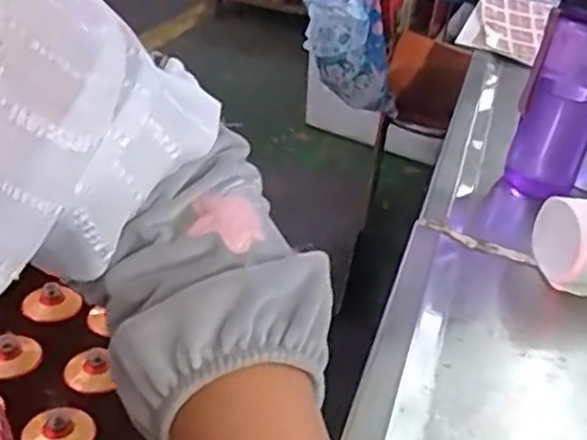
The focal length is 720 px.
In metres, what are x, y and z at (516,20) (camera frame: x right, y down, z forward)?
(0.360, -0.323, 1.154)

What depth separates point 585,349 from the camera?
571 millimetres

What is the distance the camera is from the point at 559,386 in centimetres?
47.1

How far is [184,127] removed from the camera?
323 mm

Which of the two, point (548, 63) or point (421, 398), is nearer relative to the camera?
point (421, 398)

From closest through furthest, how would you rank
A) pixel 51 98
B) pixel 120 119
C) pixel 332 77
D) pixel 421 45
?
pixel 51 98
pixel 120 119
pixel 332 77
pixel 421 45

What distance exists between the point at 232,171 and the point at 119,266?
71mm

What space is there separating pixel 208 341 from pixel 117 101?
0.105 metres

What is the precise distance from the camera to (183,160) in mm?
321

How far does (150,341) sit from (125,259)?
47mm

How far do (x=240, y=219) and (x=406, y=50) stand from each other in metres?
1.505

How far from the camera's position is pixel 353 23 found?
1.396 m

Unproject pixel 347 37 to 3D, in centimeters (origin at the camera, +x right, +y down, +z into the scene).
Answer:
(10.6, -35.6, 140.8)

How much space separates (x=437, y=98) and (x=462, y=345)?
1.213 meters

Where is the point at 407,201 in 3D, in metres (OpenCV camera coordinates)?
(0.331, -0.054, 2.082)

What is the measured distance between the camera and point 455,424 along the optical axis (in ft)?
1.424

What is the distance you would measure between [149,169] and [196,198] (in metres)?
0.029

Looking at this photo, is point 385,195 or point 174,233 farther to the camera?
point 385,195

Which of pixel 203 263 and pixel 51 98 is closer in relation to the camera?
pixel 51 98

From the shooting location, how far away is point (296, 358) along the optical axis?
293mm

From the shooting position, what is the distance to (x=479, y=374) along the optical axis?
18.58 inches

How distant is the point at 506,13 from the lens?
1.126m

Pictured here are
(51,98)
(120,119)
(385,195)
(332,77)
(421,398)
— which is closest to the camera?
(51,98)
